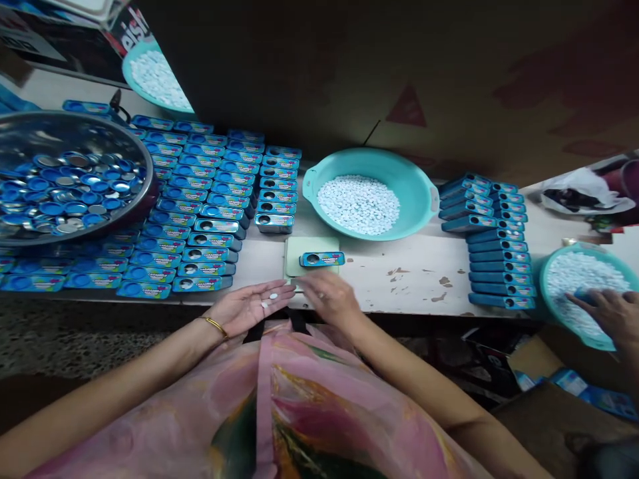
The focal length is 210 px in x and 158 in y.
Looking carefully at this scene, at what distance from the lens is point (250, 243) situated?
0.539 m

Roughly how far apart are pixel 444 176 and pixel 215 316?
0.764 meters

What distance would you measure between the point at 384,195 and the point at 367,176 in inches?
3.57

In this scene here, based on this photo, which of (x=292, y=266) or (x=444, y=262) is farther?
(x=444, y=262)

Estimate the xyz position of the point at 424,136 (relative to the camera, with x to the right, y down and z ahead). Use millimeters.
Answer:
(238, -313, 468)

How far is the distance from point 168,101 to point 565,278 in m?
1.113

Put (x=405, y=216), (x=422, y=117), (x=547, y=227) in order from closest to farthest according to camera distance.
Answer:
(x=422, y=117) < (x=405, y=216) < (x=547, y=227)

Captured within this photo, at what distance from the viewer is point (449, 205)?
613 mm

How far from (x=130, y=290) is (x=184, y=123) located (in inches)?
19.24

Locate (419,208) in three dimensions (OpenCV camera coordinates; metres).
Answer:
(0.257, -0.109, 0.540)

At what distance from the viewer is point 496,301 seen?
0.527 m

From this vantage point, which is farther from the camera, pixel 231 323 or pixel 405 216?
pixel 405 216

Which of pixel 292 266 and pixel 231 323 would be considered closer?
pixel 231 323

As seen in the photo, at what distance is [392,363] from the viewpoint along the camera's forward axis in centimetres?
27.7

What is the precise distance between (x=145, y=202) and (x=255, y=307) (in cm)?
34.4

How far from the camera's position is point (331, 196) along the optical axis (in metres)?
0.575

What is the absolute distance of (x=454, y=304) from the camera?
58.7cm

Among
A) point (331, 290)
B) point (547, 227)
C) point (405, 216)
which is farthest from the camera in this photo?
point (547, 227)

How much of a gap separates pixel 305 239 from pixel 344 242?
0.111 metres

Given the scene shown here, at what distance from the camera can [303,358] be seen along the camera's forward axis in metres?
0.200

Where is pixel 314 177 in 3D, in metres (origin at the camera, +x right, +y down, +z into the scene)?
(-0.010, -0.189, 0.474)

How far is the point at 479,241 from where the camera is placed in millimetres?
607

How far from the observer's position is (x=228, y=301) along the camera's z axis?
303 mm
